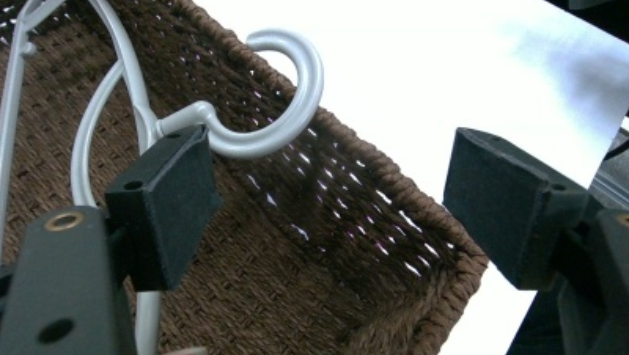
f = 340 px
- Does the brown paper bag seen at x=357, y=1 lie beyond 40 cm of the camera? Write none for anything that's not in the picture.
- none
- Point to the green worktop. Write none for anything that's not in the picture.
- none
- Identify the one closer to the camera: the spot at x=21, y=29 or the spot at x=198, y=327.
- The spot at x=198, y=327
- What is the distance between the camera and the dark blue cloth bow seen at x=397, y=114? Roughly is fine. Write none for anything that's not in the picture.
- none
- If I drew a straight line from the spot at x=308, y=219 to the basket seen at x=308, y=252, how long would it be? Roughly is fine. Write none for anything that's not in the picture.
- 3 cm
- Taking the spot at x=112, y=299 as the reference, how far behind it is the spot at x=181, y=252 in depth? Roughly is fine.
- 3 cm
